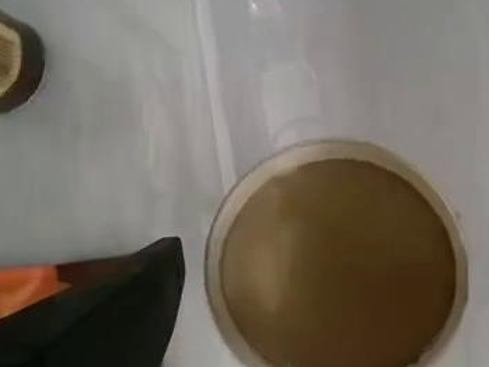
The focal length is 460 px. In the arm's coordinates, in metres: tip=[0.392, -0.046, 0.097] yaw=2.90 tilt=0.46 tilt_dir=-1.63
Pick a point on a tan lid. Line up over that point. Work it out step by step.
Tan lid: at (336, 268)
Spot straight below the gripper: (351, 255)
Error right in the image ≈ -0.003 m
Error up in the image ≈ -0.003 m
Image right, in the arm's axes = (cos(yaw), sin(yaw)) = (cos(2.90), sin(2.90)) = (-0.971, 0.239)
Image up, in the arm's axes = (-sin(yaw), cos(yaw)) = (-0.239, -0.971)
Move = error right · image right + error up · image up = -0.003 · (-0.971, 0.239) + (-0.003) · (-0.239, -0.971) = (0.004, 0.002) m
New position = tip + move = (0.392, -0.046) + (0.004, 0.002) = (0.396, -0.044) m
Length of the move = √(0.004² + 0.002²) = 0.004 m
Lined up before the move (within 0.02 m)? 0.004 < 0.02, so yes
